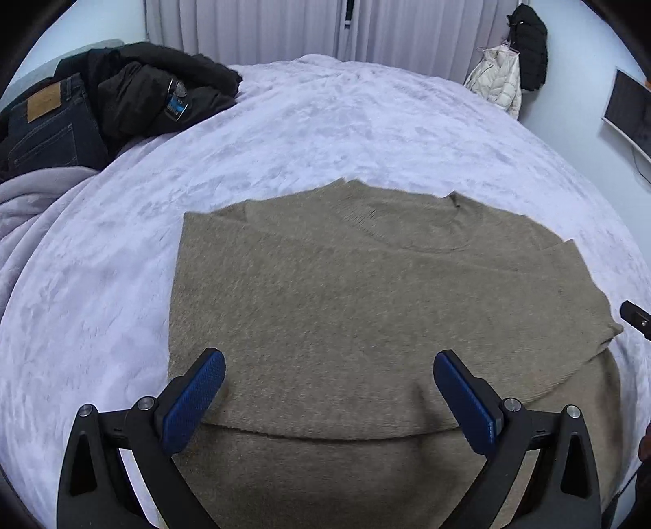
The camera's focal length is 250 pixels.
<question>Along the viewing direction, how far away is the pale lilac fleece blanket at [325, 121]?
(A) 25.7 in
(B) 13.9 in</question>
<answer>(B) 13.9 in</answer>
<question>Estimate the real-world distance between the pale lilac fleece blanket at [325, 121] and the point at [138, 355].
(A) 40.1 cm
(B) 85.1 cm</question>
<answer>(A) 40.1 cm</answer>
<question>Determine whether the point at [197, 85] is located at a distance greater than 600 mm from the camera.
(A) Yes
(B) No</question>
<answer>(B) No</answer>
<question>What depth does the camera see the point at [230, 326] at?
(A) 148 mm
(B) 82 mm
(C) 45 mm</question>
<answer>(A) 148 mm</answer>
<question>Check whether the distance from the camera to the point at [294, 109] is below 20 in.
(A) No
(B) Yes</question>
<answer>(B) Yes</answer>
